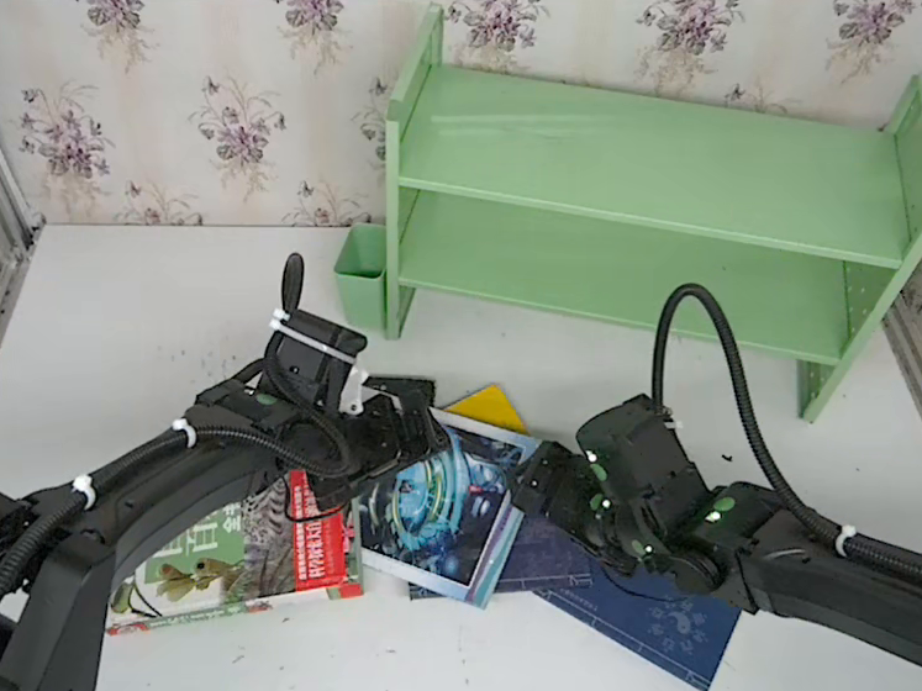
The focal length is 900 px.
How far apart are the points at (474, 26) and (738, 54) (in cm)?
32.7
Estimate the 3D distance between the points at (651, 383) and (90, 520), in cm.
48.7
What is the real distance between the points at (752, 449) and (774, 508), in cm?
4.3
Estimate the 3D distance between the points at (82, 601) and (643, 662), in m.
0.595
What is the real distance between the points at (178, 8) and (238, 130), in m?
0.172
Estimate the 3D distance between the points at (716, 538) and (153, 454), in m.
0.380
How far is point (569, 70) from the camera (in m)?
1.130
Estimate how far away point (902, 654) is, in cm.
52.7
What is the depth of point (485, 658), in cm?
86.5
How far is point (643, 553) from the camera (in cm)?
69.8
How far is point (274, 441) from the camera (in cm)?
64.6
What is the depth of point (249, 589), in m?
0.859
